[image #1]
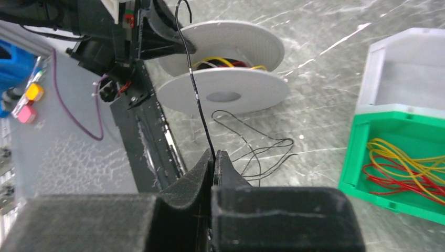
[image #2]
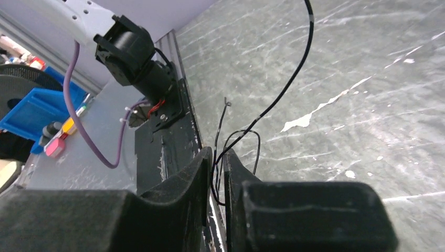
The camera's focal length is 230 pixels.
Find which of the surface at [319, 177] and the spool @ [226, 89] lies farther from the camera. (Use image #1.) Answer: Farther: the surface at [319, 177]
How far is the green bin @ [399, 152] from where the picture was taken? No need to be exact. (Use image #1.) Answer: Close to 327 millimeters.
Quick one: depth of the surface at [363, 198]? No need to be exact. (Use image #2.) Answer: Depth: 33 millimeters.
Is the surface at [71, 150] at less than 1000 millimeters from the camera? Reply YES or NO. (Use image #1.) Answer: YES
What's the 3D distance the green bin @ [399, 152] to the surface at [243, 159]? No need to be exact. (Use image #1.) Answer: About 241 millimeters.
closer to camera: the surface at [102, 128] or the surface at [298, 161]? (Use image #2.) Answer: The surface at [298, 161] is nearer.
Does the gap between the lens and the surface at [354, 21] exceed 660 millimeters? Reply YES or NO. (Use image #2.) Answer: NO
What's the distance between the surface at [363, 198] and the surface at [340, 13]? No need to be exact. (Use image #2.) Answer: They're about 383 millimeters apart.
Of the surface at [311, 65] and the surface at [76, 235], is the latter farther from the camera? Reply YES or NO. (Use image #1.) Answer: NO
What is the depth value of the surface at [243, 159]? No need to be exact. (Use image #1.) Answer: Estimated at 427 millimeters.
